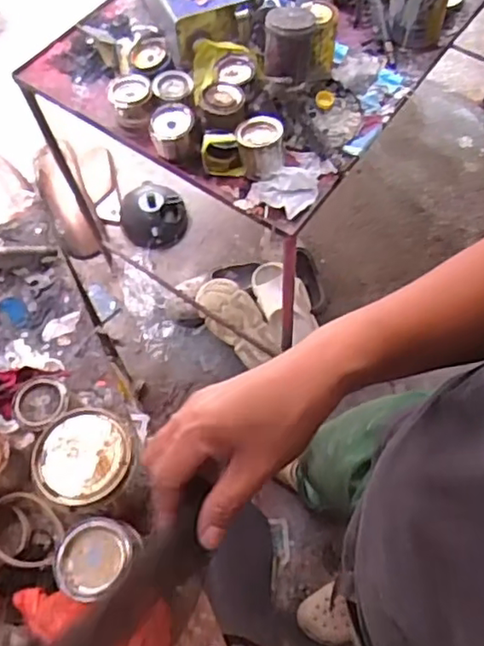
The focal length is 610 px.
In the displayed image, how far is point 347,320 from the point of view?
42.6cm

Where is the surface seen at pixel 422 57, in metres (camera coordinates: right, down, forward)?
(0.346, -0.510, 1.119)

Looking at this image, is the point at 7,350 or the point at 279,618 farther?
the point at 279,618

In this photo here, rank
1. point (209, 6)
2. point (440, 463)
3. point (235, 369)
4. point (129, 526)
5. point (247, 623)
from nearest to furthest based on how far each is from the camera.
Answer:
point (440, 463) < point (129, 526) < point (209, 6) < point (247, 623) < point (235, 369)

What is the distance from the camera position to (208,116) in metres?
0.99

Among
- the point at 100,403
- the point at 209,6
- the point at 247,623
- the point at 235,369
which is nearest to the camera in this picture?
the point at 100,403

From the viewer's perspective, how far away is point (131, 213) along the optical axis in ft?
5.89

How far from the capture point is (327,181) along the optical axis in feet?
3.22

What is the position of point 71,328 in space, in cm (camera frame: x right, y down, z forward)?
(-23.5, 0.6, 86.5)

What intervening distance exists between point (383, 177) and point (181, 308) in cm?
80.1

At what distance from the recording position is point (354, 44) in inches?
45.27

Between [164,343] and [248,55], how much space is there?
82.3 centimetres

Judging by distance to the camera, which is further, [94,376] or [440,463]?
[94,376]

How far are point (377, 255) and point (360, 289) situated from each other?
0.403ft

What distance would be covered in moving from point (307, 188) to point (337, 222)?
857mm

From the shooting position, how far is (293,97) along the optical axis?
0.97 metres

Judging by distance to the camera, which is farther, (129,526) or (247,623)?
(247,623)

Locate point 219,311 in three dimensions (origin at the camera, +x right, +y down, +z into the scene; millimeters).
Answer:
(-56, -31, 1567)

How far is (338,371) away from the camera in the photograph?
39.7 centimetres

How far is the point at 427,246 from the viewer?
177.8cm

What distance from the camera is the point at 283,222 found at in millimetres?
958

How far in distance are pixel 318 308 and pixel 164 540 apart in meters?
1.30

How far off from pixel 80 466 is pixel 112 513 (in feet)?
0.36
